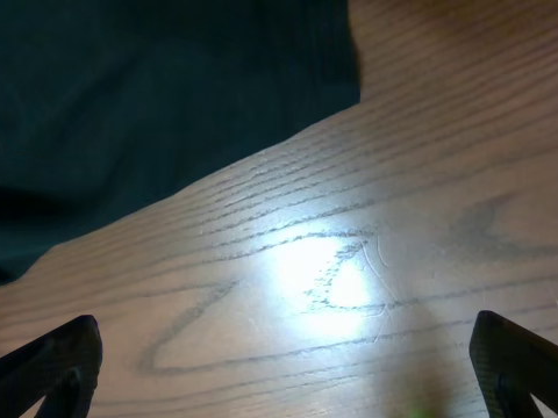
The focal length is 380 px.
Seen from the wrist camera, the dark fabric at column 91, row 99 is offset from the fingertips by 102mm to the left.
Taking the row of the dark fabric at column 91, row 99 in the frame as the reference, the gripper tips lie below it.
